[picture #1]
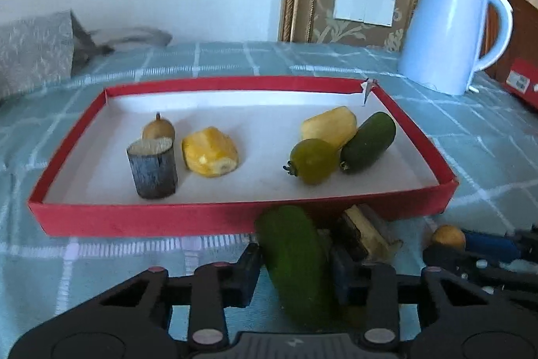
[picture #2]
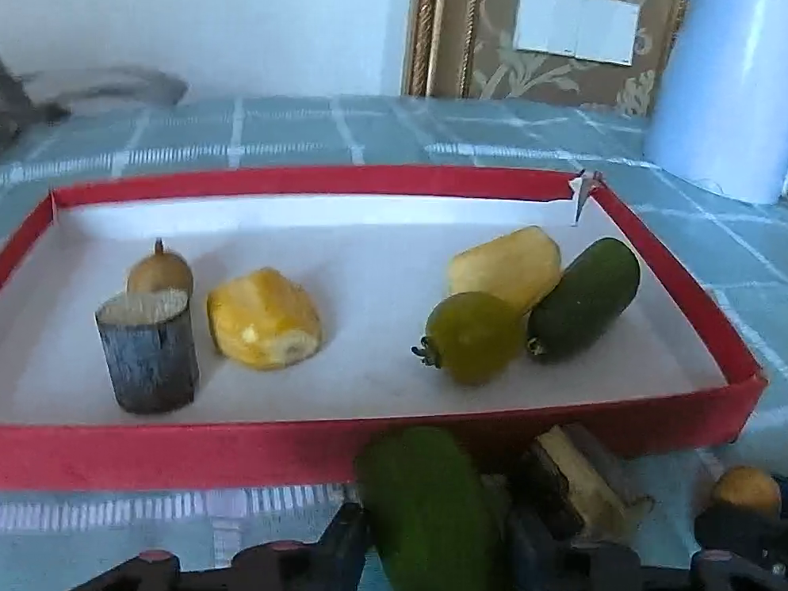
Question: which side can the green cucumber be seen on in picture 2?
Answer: right

